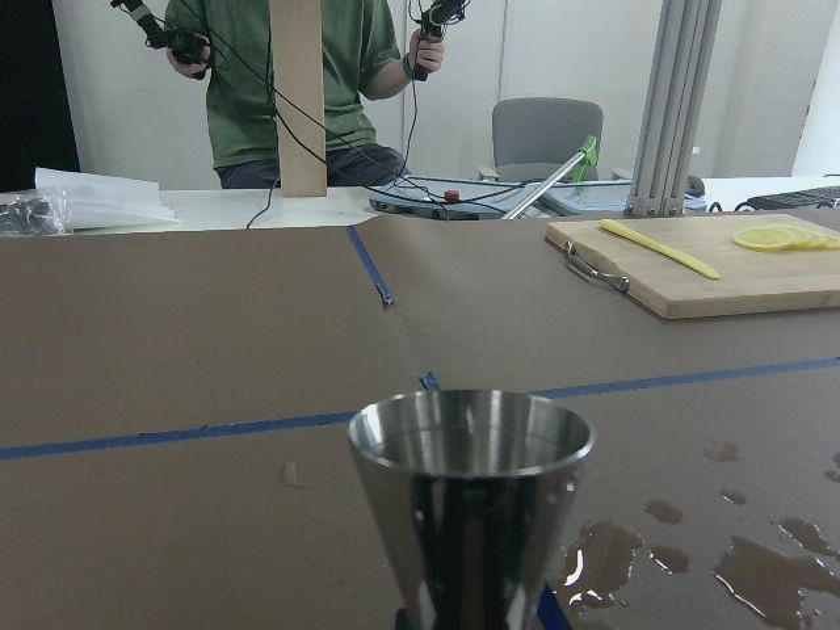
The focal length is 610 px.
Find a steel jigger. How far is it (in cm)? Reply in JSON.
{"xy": [473, 507], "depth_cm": 15.0}
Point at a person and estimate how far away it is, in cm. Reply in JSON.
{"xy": [239, 99], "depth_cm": 157.0}
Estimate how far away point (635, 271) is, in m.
0.546
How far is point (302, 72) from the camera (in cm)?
119.1
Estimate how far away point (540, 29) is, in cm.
258.0
